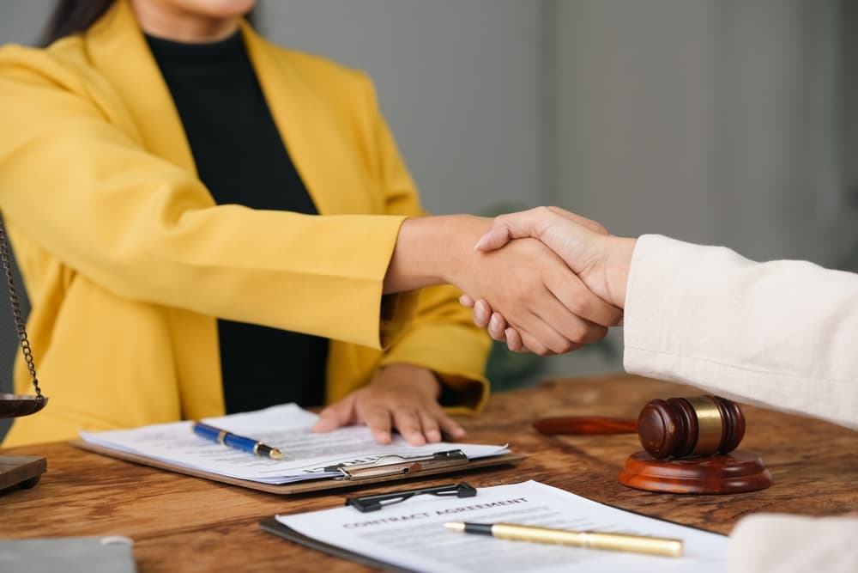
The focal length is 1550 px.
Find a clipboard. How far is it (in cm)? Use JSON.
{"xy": [347, 471], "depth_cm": 101.0}
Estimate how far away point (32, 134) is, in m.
1.345
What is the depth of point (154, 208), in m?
1.257
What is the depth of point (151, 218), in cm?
125.6
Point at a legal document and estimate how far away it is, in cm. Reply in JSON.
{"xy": [273, 435], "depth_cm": 118.8}
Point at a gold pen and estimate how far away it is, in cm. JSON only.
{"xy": [574, 538], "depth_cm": 85.8}
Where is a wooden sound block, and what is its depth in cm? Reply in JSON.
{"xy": [696, 472], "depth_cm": 98.6}
